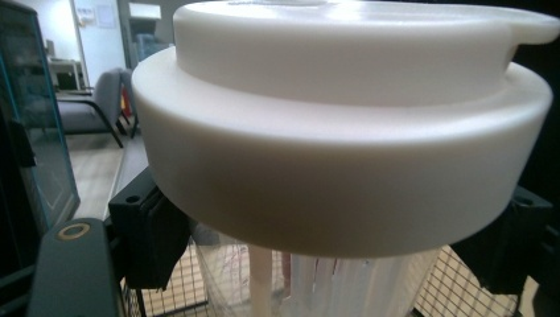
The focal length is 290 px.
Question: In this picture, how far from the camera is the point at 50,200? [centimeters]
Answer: It's roughly 135.1 cm from the lens.

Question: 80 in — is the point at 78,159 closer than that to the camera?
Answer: No

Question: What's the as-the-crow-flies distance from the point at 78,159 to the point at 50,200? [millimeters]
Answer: roughly 1392 mm

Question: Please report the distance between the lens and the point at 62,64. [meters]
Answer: Maybe 3.758 m.

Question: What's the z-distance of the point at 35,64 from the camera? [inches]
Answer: Roughly 49.9 in from the viewpoint.

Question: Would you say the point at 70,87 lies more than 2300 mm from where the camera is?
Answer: Yes

